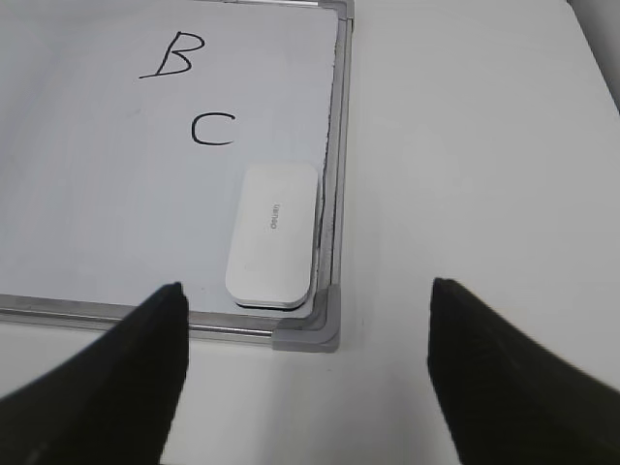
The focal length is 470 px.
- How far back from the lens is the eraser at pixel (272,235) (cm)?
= 36.4
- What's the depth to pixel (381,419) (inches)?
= 12.3
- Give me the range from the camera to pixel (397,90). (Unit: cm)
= 50.7
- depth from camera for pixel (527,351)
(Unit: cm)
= 8.6
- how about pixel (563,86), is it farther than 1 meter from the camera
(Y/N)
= N
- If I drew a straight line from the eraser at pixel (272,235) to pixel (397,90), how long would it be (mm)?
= 239
